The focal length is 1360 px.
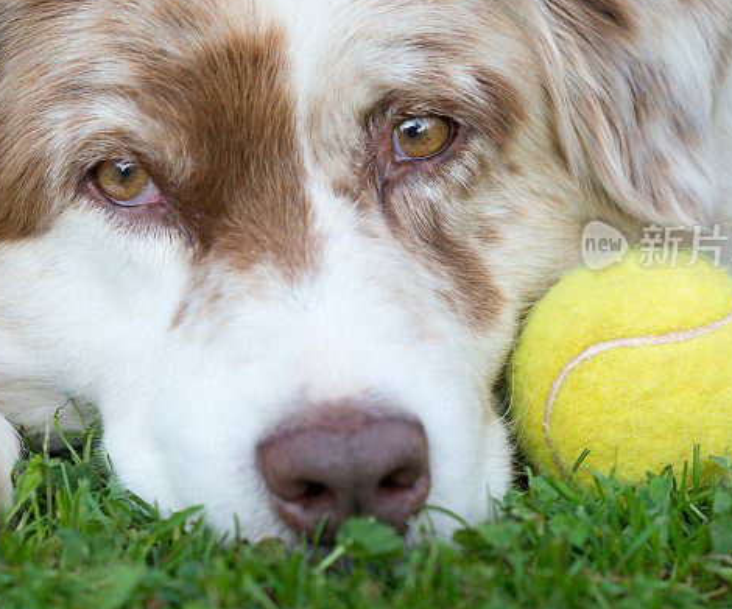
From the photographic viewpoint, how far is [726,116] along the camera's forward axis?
297cm

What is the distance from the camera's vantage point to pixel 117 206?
92.8 inches

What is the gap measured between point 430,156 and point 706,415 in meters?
0.64

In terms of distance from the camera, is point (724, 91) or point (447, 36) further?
point (724, 91)

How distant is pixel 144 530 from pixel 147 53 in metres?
0.79

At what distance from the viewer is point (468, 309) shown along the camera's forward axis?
7.85 feet

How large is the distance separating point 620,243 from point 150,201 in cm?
96

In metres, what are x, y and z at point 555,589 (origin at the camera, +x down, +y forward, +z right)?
(0.38, 1.84, 0.25)

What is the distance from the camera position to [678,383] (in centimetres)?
223

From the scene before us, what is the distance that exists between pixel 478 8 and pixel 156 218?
0.71m

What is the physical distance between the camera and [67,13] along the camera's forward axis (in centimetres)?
234

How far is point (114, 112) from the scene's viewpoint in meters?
2.29

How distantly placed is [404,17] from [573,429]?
756mm

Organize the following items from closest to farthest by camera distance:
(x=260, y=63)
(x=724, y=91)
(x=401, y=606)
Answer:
(x=401, y=606) < (x=260, y=63) < (x=724, y=91)

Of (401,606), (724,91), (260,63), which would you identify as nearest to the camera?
(401,606)

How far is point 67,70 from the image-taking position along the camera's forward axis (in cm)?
233

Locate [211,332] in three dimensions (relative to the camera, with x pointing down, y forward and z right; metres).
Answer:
(0.05, 2.19, -0.25)

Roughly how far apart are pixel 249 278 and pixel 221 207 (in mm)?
154

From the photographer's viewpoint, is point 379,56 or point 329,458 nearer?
point 329,458

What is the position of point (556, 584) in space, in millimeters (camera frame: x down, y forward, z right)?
(371, 1844, 253)

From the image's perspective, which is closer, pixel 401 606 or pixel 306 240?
pixel 401 606

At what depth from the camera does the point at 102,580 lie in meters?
1.84

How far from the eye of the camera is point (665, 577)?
1974 millimetres
